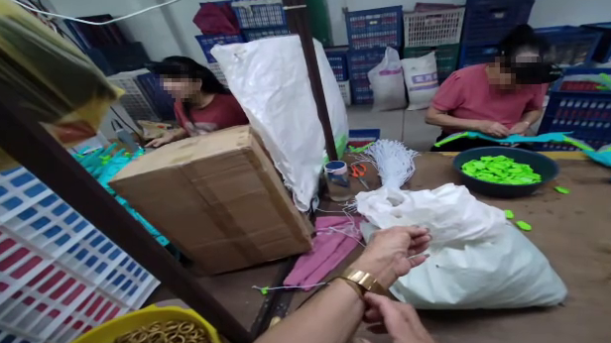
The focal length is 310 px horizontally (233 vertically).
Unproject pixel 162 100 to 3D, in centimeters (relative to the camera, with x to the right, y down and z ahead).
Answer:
(-189.1, -125.3, 436.4)

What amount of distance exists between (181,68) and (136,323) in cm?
109.9

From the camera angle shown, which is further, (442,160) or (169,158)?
(442,160)

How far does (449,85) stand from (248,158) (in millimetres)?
1123

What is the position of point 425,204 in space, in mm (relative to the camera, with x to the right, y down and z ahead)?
(219, 82, 539)

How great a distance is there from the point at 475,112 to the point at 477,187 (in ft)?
1.97

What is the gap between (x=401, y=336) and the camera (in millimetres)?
247

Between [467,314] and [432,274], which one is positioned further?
[467,314]

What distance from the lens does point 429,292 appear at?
0.53 metres

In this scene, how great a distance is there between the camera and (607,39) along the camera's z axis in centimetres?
273.9

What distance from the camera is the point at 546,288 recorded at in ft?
1.78

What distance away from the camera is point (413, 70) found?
326.0cm

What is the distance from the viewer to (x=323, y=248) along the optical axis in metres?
0.81

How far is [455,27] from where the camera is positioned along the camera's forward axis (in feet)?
10.06

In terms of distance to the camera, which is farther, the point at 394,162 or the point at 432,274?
the point at 394,162

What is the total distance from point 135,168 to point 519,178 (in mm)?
1084

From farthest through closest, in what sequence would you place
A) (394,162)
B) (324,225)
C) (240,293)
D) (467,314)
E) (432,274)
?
1. (394,162)
2. (324,225)
3. (240,293)
4. (467,314)
5. (432,274)

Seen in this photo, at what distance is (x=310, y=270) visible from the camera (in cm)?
73.2

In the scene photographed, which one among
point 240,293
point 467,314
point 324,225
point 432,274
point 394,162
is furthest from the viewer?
point 394,162

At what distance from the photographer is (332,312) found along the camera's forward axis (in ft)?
0.91

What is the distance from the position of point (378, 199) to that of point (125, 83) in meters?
4.60

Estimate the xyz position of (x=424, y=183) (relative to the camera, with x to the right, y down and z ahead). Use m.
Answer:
(0.413, 0.057, 1.031)

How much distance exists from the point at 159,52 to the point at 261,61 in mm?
5064
